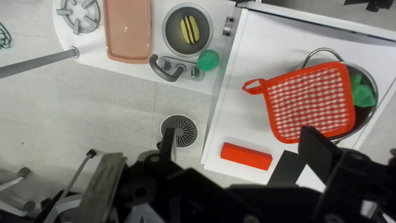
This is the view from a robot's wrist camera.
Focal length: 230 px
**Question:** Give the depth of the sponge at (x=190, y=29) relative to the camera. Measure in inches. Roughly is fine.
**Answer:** 28 in

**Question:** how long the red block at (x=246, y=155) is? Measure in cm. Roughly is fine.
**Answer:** 9 cm

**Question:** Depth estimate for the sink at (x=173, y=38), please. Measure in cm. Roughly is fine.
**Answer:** 74 cm

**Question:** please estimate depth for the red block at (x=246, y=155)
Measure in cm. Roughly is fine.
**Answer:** 42 cm

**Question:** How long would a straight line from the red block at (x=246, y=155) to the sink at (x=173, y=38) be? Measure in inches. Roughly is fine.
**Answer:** 19 in

